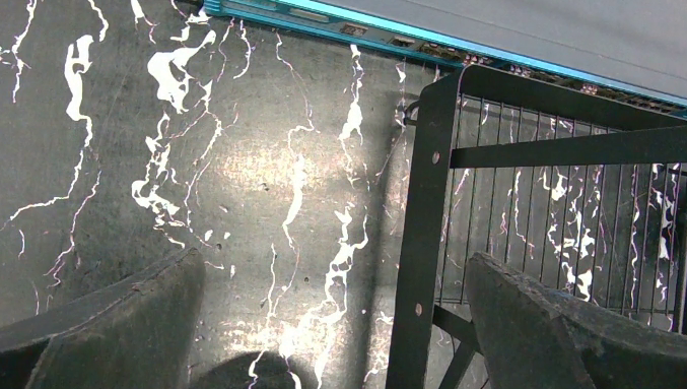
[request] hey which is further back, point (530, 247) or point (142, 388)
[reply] Point (530, 247)
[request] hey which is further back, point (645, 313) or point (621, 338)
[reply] Point (645, 313)
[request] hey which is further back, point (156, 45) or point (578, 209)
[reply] Point (578, 209)
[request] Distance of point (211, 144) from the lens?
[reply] ~28.8 cm
